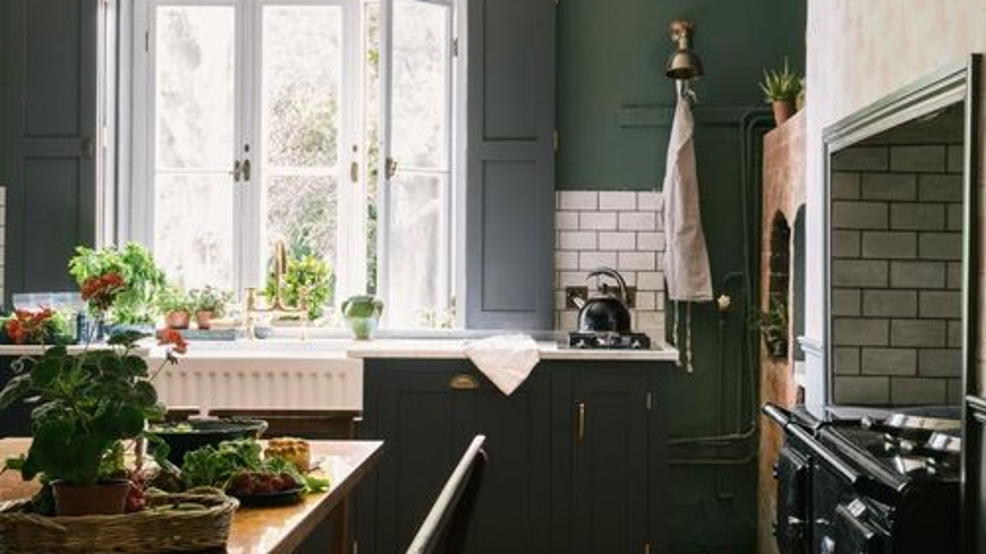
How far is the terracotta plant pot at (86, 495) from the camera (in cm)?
298.8
